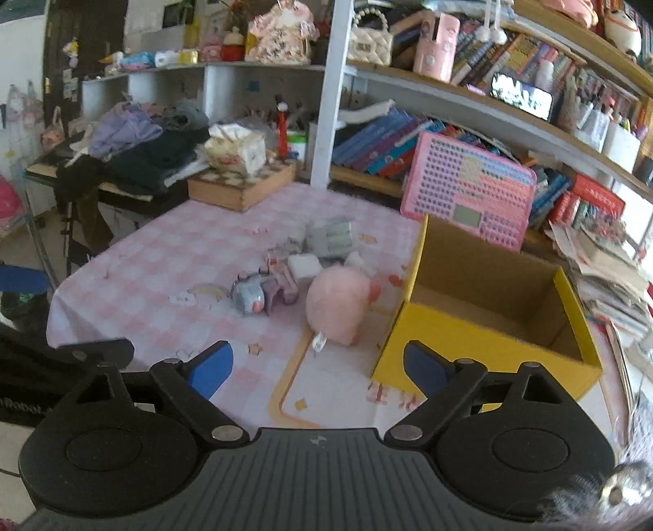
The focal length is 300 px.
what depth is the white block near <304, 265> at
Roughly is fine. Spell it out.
four hundred thirty-three millimetres
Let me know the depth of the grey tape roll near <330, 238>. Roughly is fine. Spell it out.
four hundred forty-seven millimetres
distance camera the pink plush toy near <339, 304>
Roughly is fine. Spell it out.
three hundred twenty-four millimetres
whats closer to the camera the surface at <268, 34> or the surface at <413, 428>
the surface at <413, 428>
